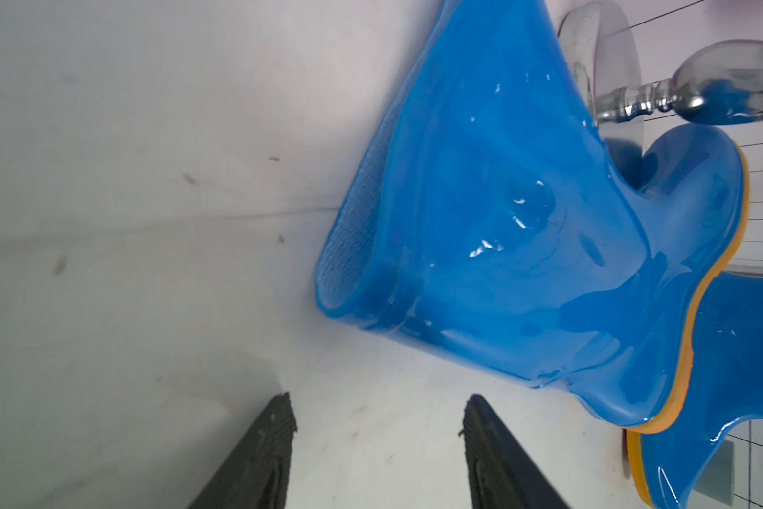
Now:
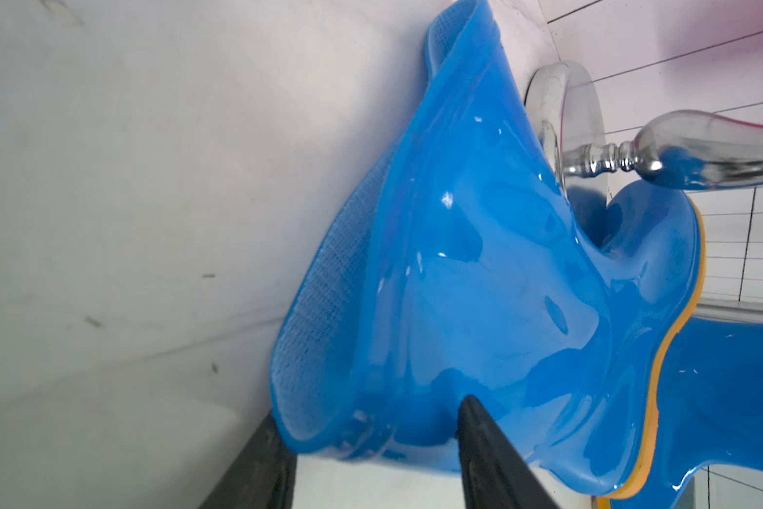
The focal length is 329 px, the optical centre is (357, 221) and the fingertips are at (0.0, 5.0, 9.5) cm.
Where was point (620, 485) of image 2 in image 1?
[650, 418]
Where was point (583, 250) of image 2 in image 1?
[616, 186]
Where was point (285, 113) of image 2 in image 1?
[333, 24]
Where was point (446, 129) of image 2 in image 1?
[471, 47]
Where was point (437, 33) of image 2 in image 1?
out of view
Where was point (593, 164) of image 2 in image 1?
[628, 107]
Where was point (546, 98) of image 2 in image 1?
[579, 38]
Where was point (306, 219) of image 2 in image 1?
[353, 123]
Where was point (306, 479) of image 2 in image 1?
[356, 353]
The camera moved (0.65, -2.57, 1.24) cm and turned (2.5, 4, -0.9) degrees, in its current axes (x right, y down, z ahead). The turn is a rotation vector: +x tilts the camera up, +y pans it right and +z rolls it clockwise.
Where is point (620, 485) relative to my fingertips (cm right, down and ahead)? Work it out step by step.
In image 1: (650, 418)
Lens distortion: small
Corrected for the turn = (650, 418) rotated by (-2.5, -4, 0.9) degrees = (615, 430)
Parallax in y = 430 - 485 = -55 px
Pixels from centre = 430 - 221 = 209 px
Depth = (focal length * move down - pixels from centre * move ahead) / parallax = (329 * (-2.57) - 209 * 1.24) / (-55) = (-845.53 - 259.16) / (-55) = -1104.69 / (-55) = 20.1 cm
Right of the camera ≈ 16.1 cm
Down from the camera ≈ 15.2 cm
Offset = (right, down, depth) - fingertips = (16.1, 15.2, 20.1) - (0.0, 5.0, 9.5) = (16.1, 10.2, 10.6) cm
Between the fingers? no
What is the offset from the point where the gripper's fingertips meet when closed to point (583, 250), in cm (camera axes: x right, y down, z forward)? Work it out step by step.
In image 1: (616, 186)
Lens distortion: small, but non-square pixels can throw off triangulation
Depth ≈ 18.8 cm
Right of the camera ≈ 12.9 cm
Down from the camera ≈ 1.5 cm
Offset = (right, down, depth) - fingertips = (12.9, 1.5, 18.8) - (0.0, 5.0, 9.5) = (12.9, -3.5, 9.3) cm
Between the fingers? no
